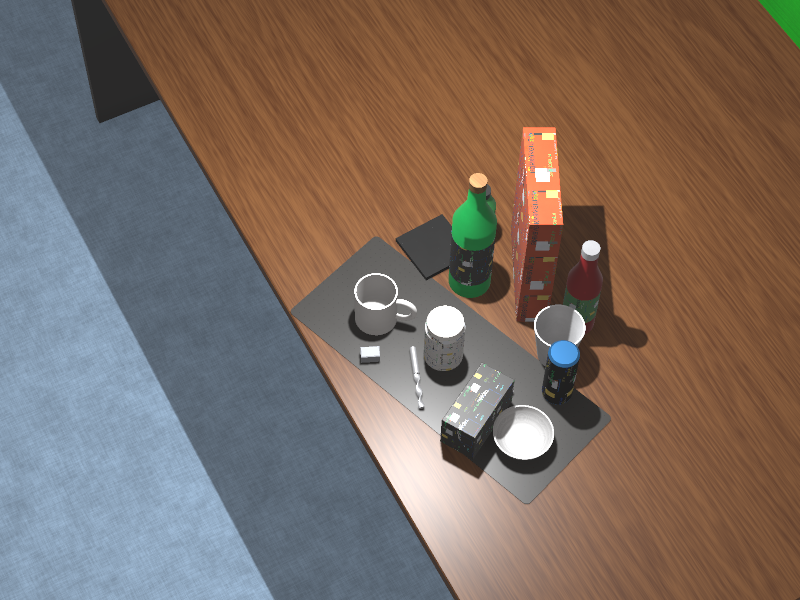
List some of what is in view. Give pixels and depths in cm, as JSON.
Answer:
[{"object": "cup", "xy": [557, 328], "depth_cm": 299.0}]

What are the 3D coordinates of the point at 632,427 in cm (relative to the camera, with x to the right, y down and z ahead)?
(39.6, 21.7, 292.8)

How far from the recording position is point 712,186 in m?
3.204

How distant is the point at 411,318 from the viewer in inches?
118.05

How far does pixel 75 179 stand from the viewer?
398.0 cm

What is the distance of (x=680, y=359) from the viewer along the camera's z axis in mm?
3002

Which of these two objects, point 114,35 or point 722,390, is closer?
point 722,390

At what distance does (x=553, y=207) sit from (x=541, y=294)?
21.3 centimetres

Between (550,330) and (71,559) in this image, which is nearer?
(550,330)

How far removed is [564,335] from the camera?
299.7 cm

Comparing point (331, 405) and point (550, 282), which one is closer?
point (550, 282)

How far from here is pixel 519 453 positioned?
113.81 inches

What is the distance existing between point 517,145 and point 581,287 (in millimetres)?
448

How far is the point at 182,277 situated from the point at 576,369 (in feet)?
4.124

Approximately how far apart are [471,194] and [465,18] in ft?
2.262

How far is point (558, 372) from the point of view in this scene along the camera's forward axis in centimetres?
285.4

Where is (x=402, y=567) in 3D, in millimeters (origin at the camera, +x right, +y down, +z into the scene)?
(5, 541, 3472)

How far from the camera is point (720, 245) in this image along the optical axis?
3.132m
